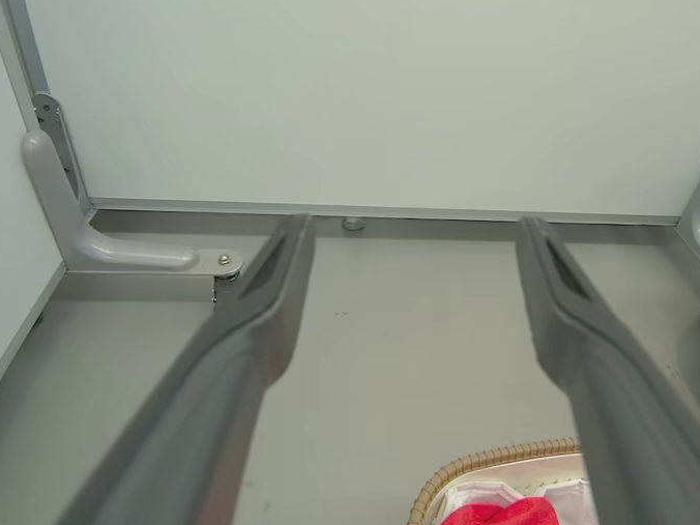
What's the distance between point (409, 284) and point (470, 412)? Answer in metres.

0.201 metres

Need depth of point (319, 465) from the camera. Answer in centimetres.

55.4 centimetres

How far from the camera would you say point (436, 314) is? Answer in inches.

27.2 inches

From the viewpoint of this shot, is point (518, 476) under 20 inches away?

Yes

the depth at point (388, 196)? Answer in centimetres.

73.3 centimetres

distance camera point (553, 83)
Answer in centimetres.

62.3 centimetres

